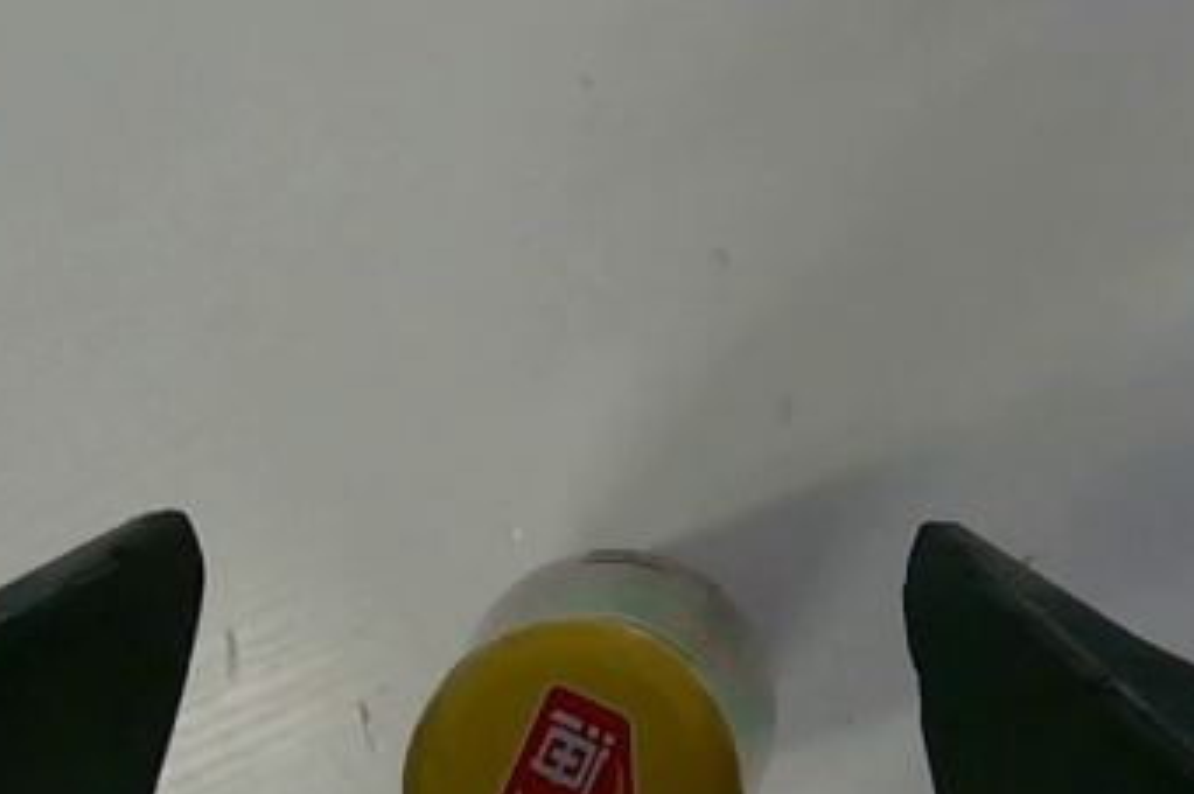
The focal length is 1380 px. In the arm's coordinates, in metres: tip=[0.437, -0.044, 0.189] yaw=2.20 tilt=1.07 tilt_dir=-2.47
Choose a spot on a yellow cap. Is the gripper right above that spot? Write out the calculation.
Yellow cap: pixel (572, 764)
Spot straight below the gripper: (645, 602)
Offset right in the picture ≈ 0.005 m, after correcting for the viewing angle (in raw pixels, the point is left of the landing spot)
Offset up in the picture ≈ -0.021 m
Picture right, in the arm's axes = (cos(yaw), sin(yaw)) = (cos(2.20), sin(2.20)) = (-0.589, 0.808)
Picture up, in the arm's axes = (-sin(yaw), cos(yaw)) = (-0.808, -0.589)
Move = offset right * picture right + offset up * picture up = 0.005 * (-0.589, 0.808) + (-0.021) * (-0.808, -0.589) = (0.014, 0.016) m
Goal = tip + move = (0.437, -0.044) + (0.014, 0.016) = (0.451, -0.028) m
Distance to move = sqrt(0.014^2 + 0.016^2) = 0.021 m
Lined up (within 0.02 m)? 0.021 >= 0.02, so no
